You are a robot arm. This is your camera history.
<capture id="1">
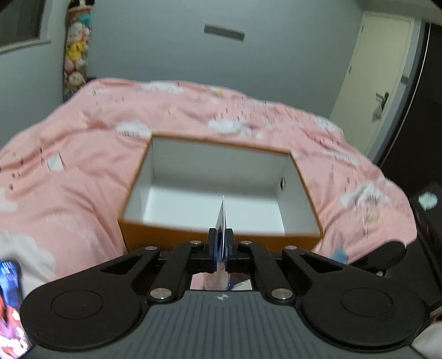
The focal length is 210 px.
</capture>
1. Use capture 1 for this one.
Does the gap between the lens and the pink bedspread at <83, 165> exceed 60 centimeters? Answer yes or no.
no
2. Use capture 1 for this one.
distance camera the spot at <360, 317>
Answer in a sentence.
Its depth is about 4.0 centimeters.
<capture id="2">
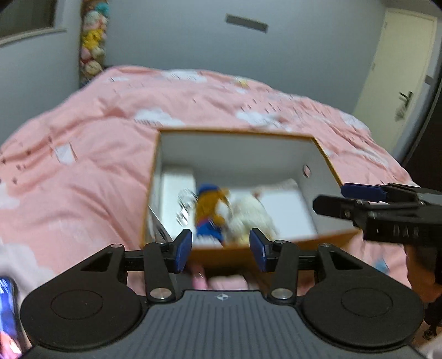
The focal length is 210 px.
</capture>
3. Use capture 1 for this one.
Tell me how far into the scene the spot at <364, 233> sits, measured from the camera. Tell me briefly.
Roughly 31.6 centimeters.
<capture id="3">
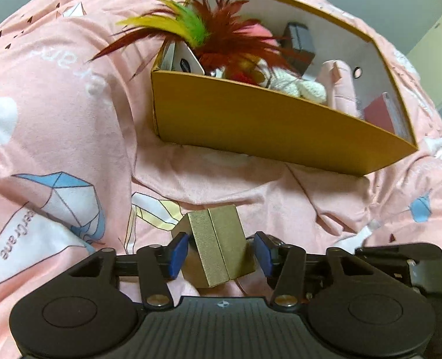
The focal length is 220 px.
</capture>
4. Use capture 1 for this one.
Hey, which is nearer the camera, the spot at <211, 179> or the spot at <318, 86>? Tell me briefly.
Looks like the spot at <211, 179>.
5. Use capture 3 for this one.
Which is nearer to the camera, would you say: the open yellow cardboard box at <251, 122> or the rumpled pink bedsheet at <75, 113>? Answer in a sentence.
The rumpled pink bedsheet is closer.
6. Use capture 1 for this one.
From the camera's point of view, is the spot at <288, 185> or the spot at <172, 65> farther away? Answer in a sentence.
The spot at <172, 65> is deeper.
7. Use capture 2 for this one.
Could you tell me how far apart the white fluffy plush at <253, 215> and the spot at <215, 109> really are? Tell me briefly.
Roughly 42.3 centimeters in a straight line.
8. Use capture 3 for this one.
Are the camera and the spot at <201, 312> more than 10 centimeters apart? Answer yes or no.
no
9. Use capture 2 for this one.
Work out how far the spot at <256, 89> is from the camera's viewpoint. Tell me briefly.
110.3 centimeters from the camera.
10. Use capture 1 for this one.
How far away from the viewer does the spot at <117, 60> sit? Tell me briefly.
Roughly 162.4 centimeters.
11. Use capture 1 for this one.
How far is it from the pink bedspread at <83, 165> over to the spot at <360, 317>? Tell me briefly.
approx 46.4 centimeters
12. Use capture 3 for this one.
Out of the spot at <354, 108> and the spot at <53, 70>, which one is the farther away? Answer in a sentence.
The more distant is the spot at <354, 108>.
